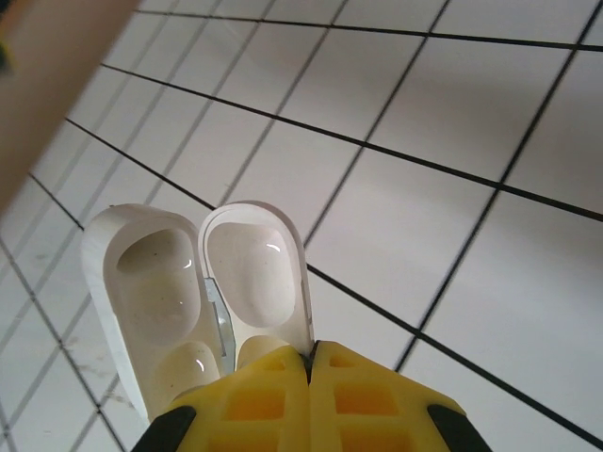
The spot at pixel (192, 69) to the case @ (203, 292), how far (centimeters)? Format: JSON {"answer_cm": 40.3}
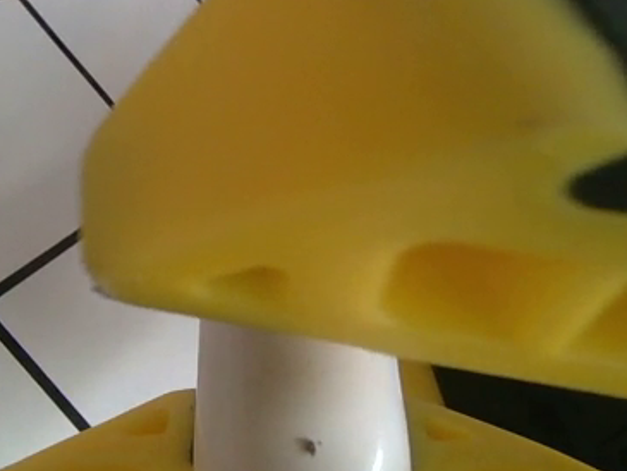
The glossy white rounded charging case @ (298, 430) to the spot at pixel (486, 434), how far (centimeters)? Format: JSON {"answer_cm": 3.1}
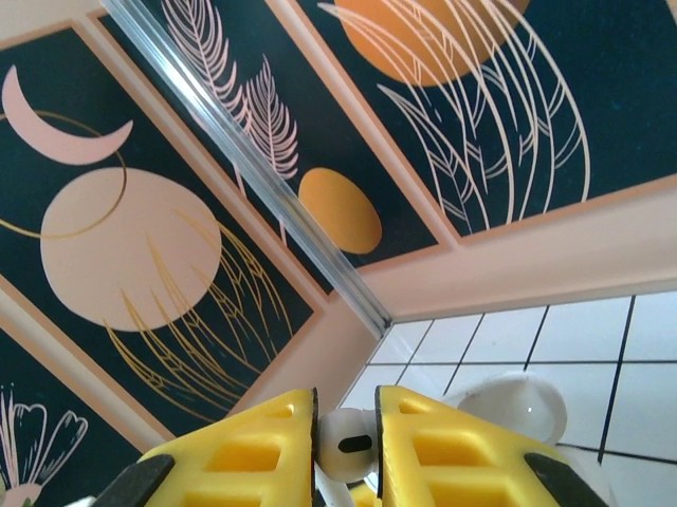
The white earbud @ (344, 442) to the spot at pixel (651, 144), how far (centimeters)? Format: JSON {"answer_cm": 46.5}
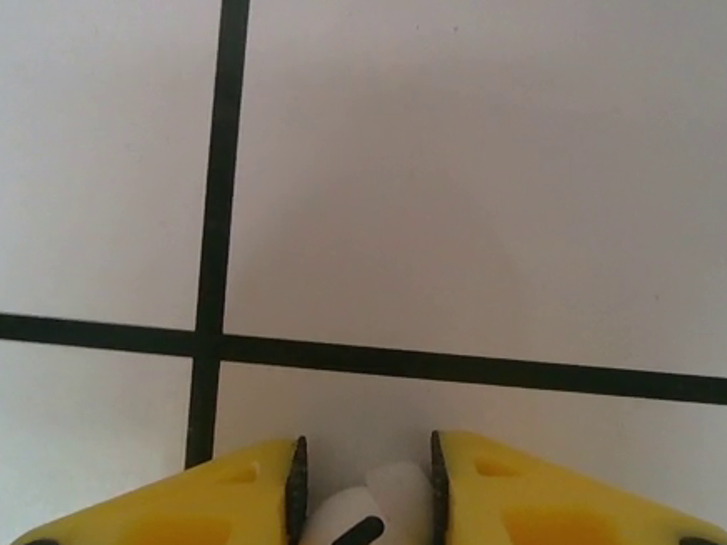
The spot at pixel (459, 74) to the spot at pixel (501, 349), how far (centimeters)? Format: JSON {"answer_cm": 4.0}
